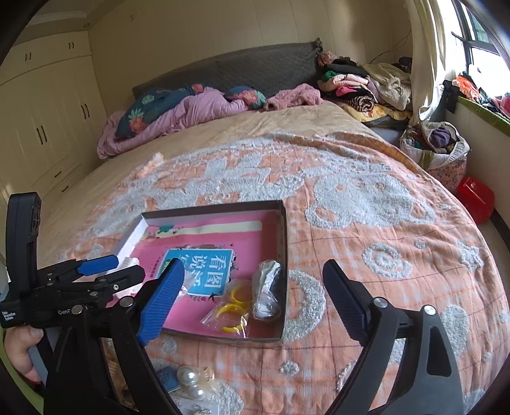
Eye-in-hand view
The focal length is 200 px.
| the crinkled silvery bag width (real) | 0.032 m |
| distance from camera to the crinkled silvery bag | 0.198 m |
